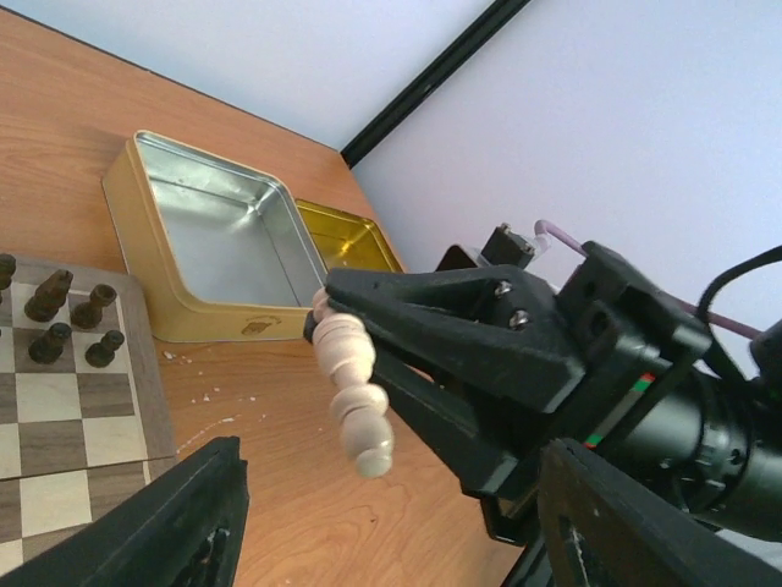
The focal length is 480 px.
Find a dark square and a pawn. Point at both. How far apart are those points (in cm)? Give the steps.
Dark square: pixel (53, 445), depth ≈ 25.4 cm
Pawn: pixel (44, 351), depth ≈ 26.9 cm
Offset across the image ≈ 5.1 cm
Depth offset = 26.9 − 25.4 = 1.5 cm
Distance = √(offset across the image² + depth offset²) = √(5.1² + 1.5²) = 5.3 cm
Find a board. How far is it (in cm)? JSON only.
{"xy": [86, 431], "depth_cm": 27.1}
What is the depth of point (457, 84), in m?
0.86
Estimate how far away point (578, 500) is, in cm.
8.1
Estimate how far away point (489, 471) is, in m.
0.15
